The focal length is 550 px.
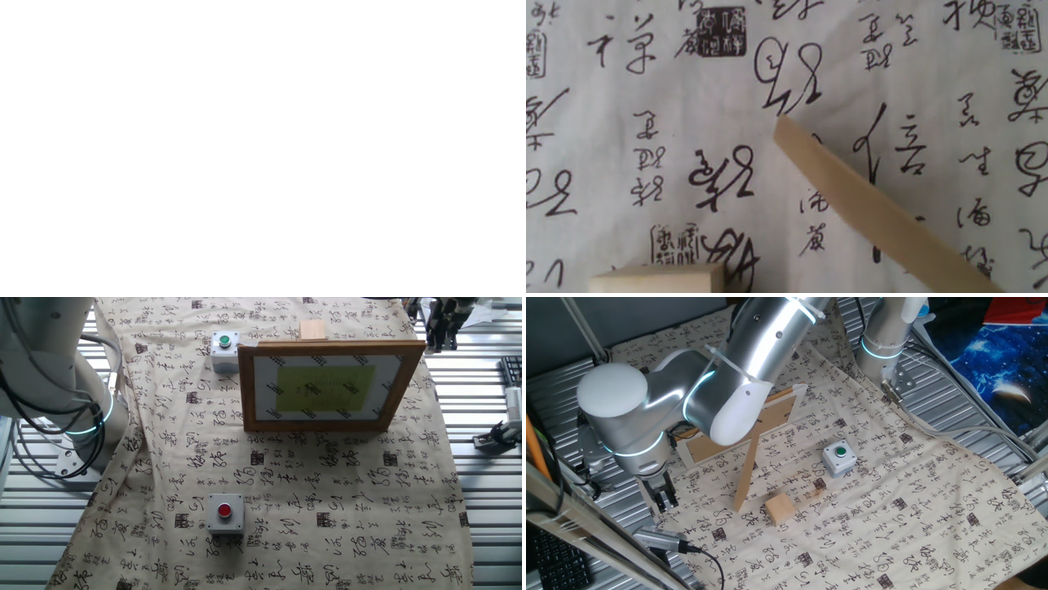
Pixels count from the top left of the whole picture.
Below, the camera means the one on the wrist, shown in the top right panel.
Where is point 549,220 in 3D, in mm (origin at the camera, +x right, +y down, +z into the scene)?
(-136, 43, 320)

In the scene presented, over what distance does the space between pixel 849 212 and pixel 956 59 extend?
4.56 inches

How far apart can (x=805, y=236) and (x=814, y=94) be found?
84 millimetres

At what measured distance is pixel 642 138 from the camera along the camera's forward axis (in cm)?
32.7

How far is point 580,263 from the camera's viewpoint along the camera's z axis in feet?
1.037

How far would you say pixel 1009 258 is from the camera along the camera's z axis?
31.6 centimetres

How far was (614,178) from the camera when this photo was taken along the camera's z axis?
324 mm

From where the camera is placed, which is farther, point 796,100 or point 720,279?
point 796,100

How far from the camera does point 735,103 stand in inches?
13.01

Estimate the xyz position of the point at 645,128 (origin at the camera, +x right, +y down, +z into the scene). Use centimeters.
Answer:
(-8.4, -1.0, 32.8)

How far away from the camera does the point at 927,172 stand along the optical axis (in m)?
0.324

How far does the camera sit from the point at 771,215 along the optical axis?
0.321m

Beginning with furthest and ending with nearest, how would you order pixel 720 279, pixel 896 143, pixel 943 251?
pixel 896 143
pixel 720 279
pixel 943 251

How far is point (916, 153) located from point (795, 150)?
0.241 feet

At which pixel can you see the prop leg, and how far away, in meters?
(890, 233), 0.271 meters

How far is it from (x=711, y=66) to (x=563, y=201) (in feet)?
0.381

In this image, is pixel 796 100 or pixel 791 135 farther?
pixel 796 100

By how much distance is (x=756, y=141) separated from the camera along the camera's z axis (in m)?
0.327
